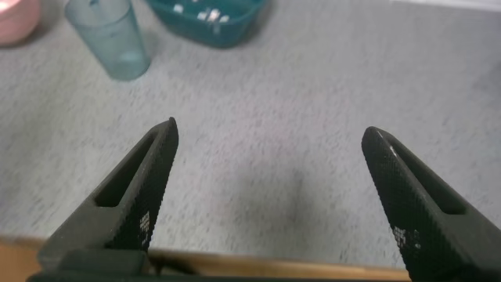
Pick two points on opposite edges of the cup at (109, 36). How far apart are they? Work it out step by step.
Physical span ≈ 7.4 cm
Opposite edges: (86, 44), (138, 27)
Apparent span = √((138 − 86)² + (44 − 27)²) = 55 px
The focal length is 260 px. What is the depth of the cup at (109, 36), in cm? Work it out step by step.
Distance from the camera = focal length × physical span / apparent span = 260 × 7.4 / 55 = 35.0 cm
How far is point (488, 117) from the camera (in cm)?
42.2
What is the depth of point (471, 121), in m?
0.418
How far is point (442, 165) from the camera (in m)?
0.377
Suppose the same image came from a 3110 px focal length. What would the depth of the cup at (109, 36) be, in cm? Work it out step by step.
Distance from the camera = focal length × physical span / apparent span = 3110 × 7.4 / 55 = 418.4 cm
